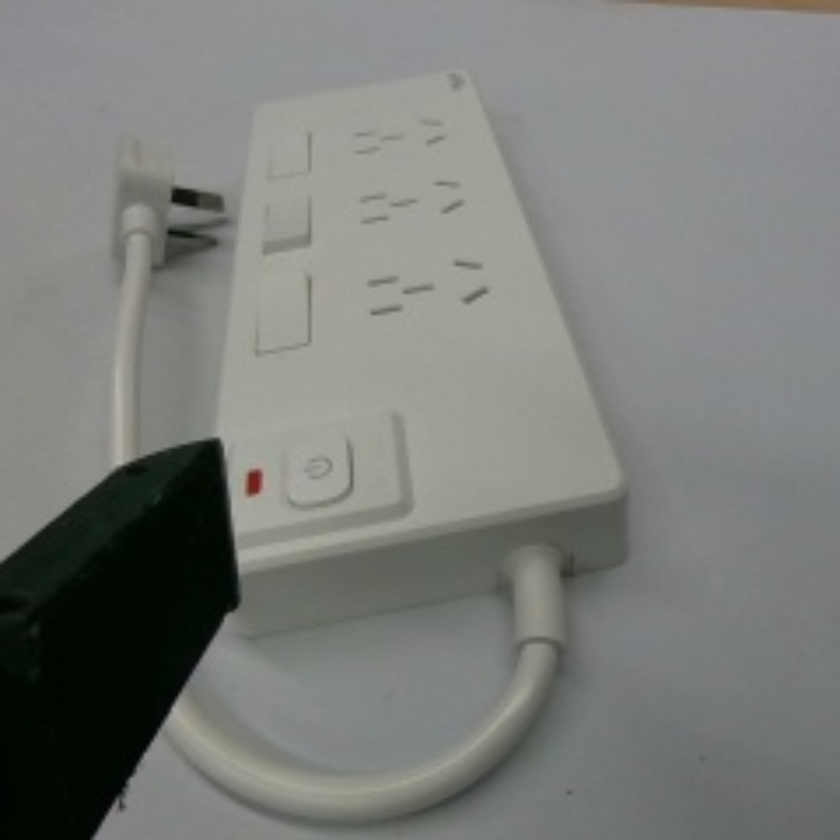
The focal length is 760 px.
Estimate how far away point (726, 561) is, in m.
0.165
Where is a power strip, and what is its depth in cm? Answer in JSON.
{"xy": [411, 428], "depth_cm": 16.6}
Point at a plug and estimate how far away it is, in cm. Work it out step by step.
Pixel: (148, 194)
Edges: (117, 199), (222, 207)
Size in the image = √((222 − 117)² + (207 − 199)²) = 105 px
Real size ≈ 3.4 cm
Depth = focal length × real size ÷ size in the image = 760 × 3.4 ÷ 105 = 24.6 cm
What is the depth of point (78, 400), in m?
0.218
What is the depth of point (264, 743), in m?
0.147
